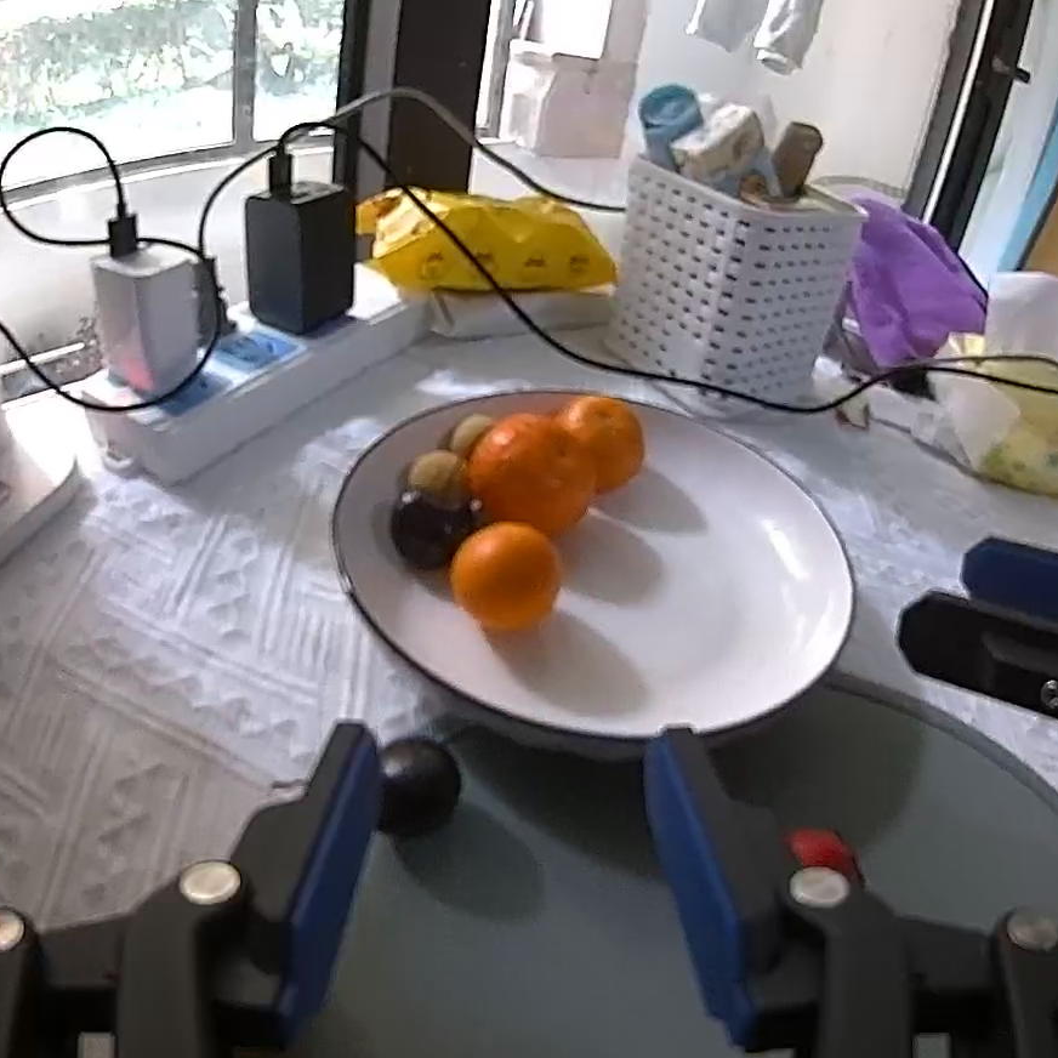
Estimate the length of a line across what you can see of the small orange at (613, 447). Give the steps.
True span ≈ 3.6 cm
Edge pixels: (583, 397), (631, 475)
Span in pixels = √((631 - 583)² + (475 - 397)²) = 92 px
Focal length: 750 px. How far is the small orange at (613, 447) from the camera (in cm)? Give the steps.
Distance = focal length × true span / span in pixels = 750 × 3.6 / 92 = 29.3 cm
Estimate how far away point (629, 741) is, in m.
0.180
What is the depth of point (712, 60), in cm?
167.4
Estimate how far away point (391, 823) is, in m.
0.173
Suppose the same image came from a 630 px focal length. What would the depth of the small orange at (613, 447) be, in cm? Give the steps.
Distance = focal length × true span / span in pixels = 630 × 3.6 / 92 = 24.7 cm
